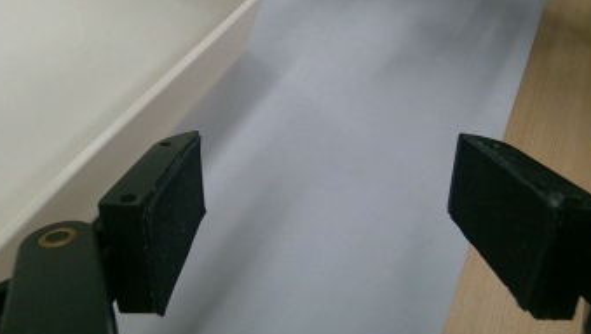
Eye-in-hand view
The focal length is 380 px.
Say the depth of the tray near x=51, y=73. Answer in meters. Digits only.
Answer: 0.164
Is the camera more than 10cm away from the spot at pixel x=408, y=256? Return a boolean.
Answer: True
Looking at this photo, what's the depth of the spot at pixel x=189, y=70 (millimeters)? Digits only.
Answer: 129
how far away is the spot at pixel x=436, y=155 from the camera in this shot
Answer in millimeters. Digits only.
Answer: 200
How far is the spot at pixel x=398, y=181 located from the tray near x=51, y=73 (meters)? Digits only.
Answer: 0.168
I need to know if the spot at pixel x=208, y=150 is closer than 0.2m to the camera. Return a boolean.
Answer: True
